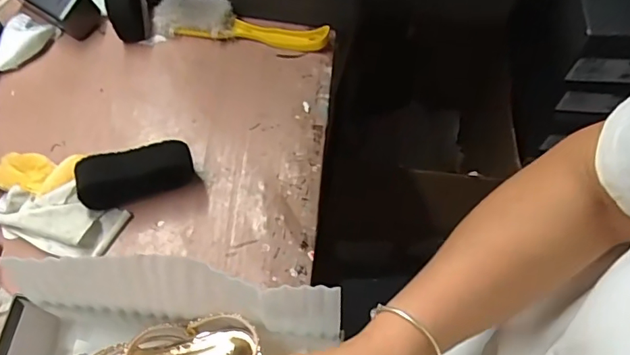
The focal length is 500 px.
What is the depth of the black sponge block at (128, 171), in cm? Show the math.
Opposite edges: (75, 187), (193, 164)
Real span ≈ 13.9 cm
Span in pixels = √((193 − 75)² + (187 − 164)²) = 120 px
Depth = focal length × real span ÷ span in pixels = 500 × 13.9 ÷ 120 = 57.9 cm
